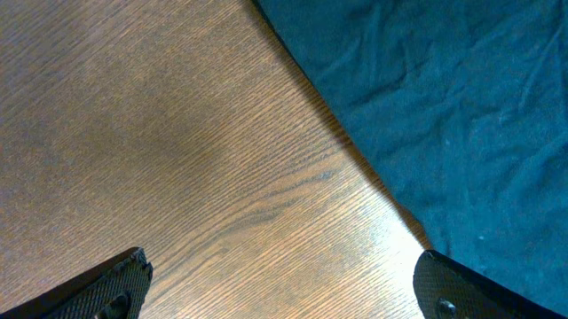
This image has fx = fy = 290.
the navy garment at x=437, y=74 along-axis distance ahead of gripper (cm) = 12
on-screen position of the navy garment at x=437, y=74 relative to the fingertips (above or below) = above
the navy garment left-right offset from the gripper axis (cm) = right 10
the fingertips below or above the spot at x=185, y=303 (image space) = above
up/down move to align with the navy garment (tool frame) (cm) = up 4
